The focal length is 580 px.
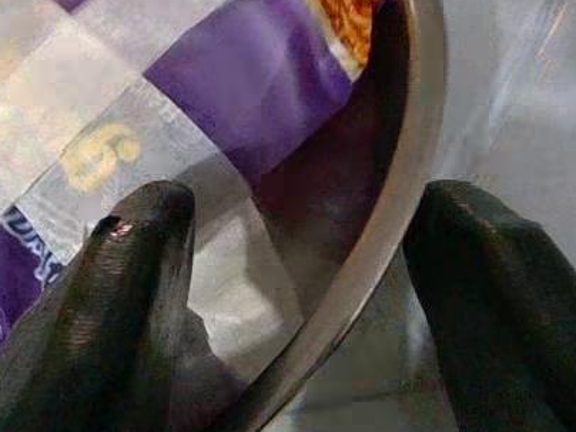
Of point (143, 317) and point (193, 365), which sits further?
point (193, 365)

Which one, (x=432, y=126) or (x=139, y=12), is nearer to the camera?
(x=432, y=126)

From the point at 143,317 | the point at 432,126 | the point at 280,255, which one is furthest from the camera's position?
the point at 280,255

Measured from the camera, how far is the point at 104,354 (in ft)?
0.20

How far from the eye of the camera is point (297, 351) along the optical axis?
0.08 meters

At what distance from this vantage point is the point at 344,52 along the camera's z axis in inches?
4.46

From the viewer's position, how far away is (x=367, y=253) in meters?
0.08

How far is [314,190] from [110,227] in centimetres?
4.8

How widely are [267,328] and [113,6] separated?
3.11 inches

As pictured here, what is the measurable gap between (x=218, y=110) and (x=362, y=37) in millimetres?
32

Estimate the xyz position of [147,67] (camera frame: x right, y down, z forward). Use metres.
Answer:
(-0.028, -0.030, 0.113)

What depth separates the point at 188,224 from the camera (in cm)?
9.9

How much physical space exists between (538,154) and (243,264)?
6.0 centimetres

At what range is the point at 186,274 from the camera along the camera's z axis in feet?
0.33

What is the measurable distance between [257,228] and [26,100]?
0.06 meters

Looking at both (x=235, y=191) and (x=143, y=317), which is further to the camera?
(x=235, y=191)

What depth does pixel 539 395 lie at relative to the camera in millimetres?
68

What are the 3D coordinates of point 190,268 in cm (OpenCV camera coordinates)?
(-1.8, 0.9, 10.5)

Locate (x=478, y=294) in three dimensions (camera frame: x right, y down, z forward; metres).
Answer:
(0.024, 0.010, 0.076)

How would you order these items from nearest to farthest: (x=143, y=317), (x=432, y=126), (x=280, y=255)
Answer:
(x=143, y=317) < (x=432, y=126) < (x=280, y=255)

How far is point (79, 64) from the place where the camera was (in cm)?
11.7

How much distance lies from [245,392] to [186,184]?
43mm

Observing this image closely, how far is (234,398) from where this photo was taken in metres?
0.09
